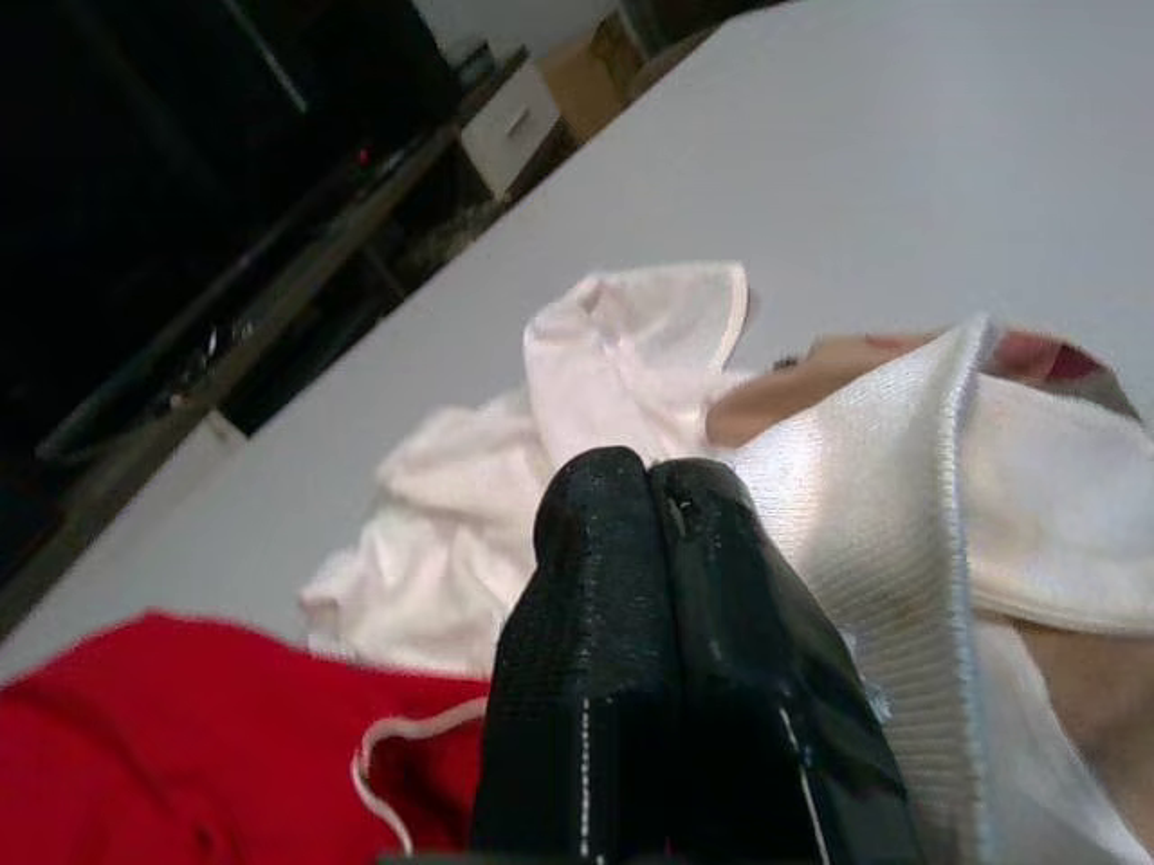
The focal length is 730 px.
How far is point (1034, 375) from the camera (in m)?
0.26
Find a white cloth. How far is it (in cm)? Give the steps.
Position in the image: (626, 355)
Edge pixels: (351, 654), (731, 264)
Apparent span = √((731 − 351)² + (654 − 264)²) = 545 px
True span ≈ 28.9 cm
Distance from the camera = focal length × true span / apparent span = 730 × 28.9 / 545 = 38.7 cm
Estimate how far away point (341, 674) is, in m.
0.34
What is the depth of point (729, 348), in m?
0.38
